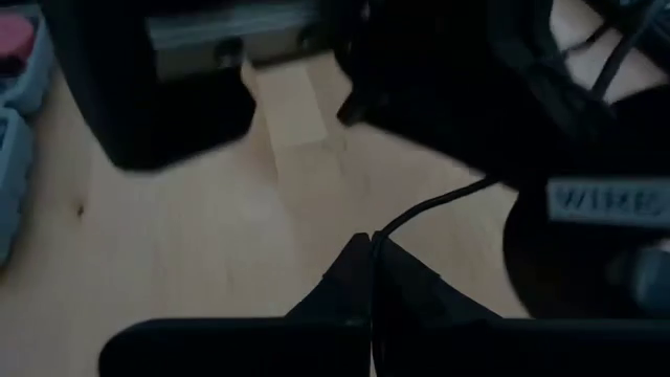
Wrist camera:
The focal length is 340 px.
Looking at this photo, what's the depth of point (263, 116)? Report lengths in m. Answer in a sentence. The depth is 0.264 meters.
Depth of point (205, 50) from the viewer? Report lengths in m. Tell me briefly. Roughly 0.061 meters from the viewpoint.
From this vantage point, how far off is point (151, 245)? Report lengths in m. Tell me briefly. Roughly 0.210 meters from the viewpoint.
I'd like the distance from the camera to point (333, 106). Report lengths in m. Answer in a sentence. I'd say 0.270 meters.
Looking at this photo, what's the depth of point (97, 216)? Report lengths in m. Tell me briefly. About 0.220 meters.
